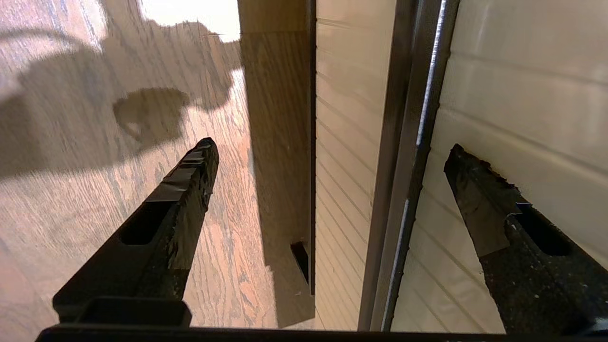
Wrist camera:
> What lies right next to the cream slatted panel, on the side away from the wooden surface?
A dark vertical strip
> Of the two, the spot at 153,46 and the spot at 33,279, which is closest to the camera?
The spot at 153,46
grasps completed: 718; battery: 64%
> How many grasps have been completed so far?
So far, 718 grasps have been completed.
> For this photo, is the spot at 39,316 or the spot at 420,33 closer to the camera?
The spot at 420,33
> Taking depth into account, what's the distance between the spot at 408,142 and the spot at 420,33? Give it in centimeters.
4.9 cm
> the spot at 408,142 further from lens than the spot at 249,23
True or false?
False
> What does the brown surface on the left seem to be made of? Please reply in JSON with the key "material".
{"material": "wood"}
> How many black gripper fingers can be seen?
Two
